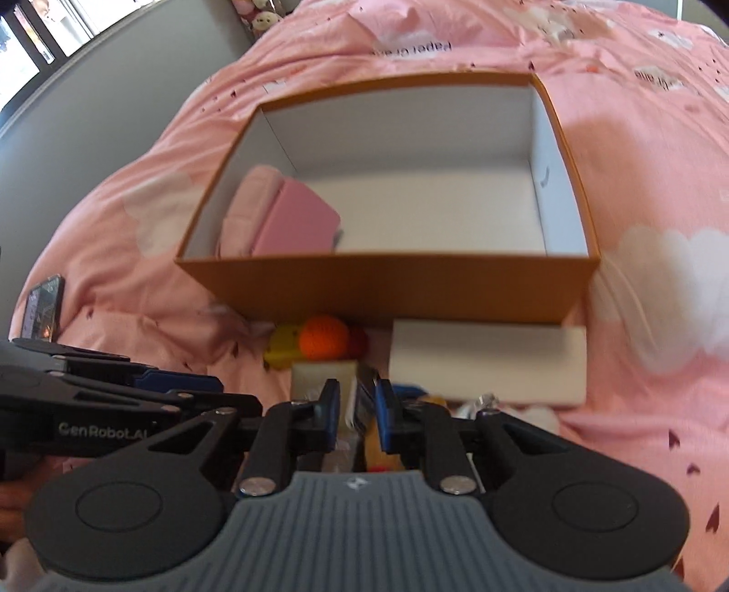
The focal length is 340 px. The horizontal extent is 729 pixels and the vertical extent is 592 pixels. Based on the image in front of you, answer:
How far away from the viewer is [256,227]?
0.930ft

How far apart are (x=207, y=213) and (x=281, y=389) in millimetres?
173

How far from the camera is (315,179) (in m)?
0.404

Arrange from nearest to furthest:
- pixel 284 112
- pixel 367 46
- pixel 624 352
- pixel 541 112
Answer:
1. pixel 624 352
2. pixel 541 112
3. pixel 284 112
4. pixel 367 46

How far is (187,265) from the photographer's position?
0.798ft

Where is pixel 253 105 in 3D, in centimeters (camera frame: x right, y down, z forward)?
(-16.6, -32.0, 45.7)

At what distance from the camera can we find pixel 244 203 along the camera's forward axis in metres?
0.287

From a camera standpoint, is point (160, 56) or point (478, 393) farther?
point (160, 56)

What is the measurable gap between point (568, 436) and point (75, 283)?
45.8 centimetres

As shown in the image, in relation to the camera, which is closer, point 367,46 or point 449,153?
point 449,153

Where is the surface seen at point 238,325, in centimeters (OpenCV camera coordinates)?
(-11.7, 1.8, 32.3)

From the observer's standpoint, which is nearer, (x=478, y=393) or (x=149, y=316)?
(x=478, y=393)

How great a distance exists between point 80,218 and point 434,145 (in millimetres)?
418

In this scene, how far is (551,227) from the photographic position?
261 millimetres

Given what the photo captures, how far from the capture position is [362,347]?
0.912 ft

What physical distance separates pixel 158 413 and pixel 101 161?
155.4 centimetres

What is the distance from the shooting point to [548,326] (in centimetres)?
23.1

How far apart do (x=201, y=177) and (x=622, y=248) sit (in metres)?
0.428

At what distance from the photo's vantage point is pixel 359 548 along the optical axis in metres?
0.041

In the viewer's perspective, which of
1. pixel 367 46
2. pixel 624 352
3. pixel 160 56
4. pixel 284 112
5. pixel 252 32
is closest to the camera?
pixel 624 352

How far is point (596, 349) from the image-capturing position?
21.4cm

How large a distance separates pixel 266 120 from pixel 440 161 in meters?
0.208

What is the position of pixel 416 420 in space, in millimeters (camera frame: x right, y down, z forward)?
(17, 33, 96)
